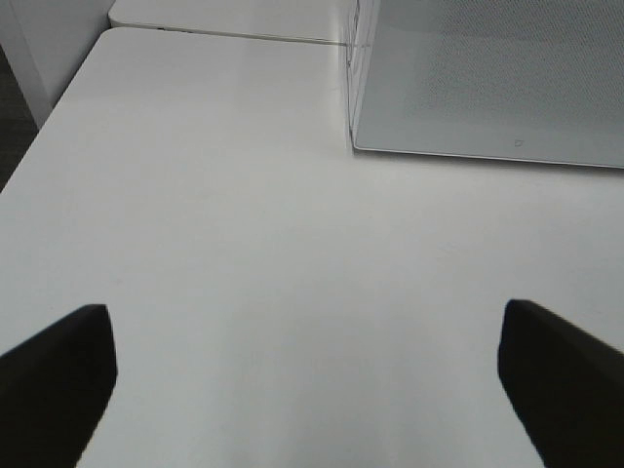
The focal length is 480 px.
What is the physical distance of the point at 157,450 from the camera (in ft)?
1.07

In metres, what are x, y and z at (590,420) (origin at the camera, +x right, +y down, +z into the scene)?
(0.051, 0.038, 0.088)

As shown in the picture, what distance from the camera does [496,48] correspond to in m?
0.42

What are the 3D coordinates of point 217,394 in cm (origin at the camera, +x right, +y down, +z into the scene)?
(-6.7, 13.2, 35.2)

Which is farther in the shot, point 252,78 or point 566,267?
point 252,78

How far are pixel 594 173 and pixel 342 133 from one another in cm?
27.6

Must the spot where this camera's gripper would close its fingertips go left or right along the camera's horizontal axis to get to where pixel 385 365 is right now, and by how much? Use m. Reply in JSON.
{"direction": "right", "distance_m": 0.058}

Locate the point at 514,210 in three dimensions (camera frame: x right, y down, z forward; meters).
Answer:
(0.205, -0.003, 0.487)

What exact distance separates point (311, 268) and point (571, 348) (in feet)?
1.12

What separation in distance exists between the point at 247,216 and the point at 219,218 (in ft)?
0.09

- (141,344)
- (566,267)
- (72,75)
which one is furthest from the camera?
(72,75)

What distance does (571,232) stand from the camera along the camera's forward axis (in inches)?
18.54

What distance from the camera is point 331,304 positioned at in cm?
40.6

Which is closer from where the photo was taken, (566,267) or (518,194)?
(566,267)

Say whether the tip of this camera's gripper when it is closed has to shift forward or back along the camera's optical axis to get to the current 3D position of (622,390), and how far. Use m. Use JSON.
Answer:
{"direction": "back", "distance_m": 0.040}

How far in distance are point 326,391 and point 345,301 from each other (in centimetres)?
7.8

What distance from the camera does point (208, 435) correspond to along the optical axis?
33.3 cm

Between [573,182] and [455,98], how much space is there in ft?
0.55

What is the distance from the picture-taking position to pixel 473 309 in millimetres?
409

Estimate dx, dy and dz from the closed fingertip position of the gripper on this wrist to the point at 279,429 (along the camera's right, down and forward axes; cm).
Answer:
(-2.1, 12.0, 21.8)

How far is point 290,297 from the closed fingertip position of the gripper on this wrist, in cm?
29.2

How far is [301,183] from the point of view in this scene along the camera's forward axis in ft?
1.64

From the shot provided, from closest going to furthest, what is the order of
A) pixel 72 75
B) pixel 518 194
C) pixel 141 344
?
1. pixel 141 344
2. pixel 518 194
3. pixel 72 75

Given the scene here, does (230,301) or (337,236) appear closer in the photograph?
(230,301)

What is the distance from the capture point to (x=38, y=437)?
8.9 centimetres

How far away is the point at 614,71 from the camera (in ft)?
1.43

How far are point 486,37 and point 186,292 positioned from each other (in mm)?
334
